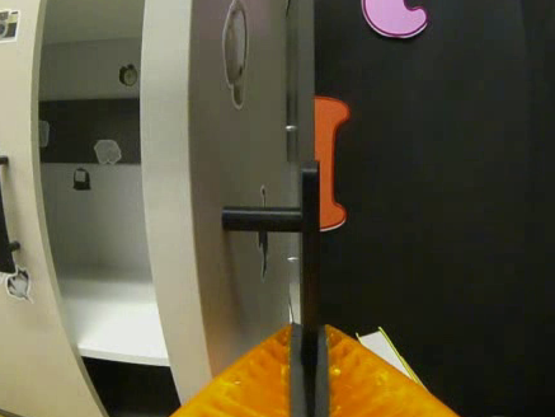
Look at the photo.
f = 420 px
**Question:** Looking at this photo, what's the depth of pixel (455, 343)?
**Answer:** Roughly 935 mm

**Question:** Looking at this photo, what's the depth of pixel (277, 411)?
**Answer:** Roughly 96 mm

**Question:** Looking at this photo, what's the depth of pixel (29, 321)?
**Answer:** Roughly 292 mm

**Question:** Looking at this photo, what's the depth of pixel (374, 69)?
**Answer:** Roughly 758 mm

**Question:** Looking at this photo, what's the depth of pixel (417, 130)?
**Answer:** Roughly 796 mm

**Question:** Looking at this photo, what's the depth of pixel (66, 357)?
**Answer:** Roughly 302 mm

